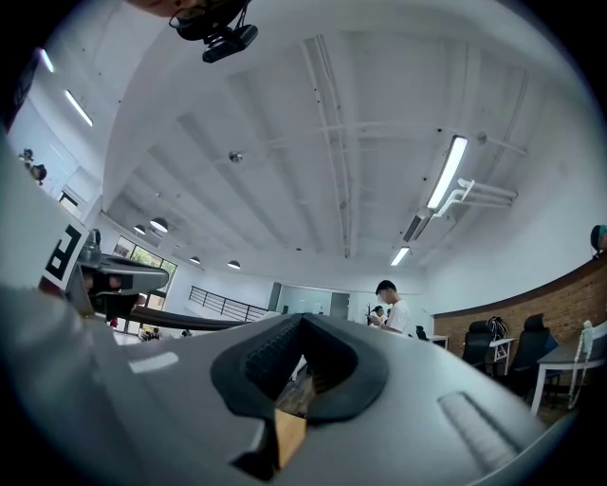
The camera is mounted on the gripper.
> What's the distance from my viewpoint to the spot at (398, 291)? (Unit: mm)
4034mm.
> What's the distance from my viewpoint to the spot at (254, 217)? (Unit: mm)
4110mm.
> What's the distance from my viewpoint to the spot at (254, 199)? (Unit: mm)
3431mm.
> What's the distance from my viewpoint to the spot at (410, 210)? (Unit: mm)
2514mm.
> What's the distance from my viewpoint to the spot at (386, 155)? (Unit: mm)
1739mm.
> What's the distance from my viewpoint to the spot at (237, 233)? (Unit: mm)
4889mm.
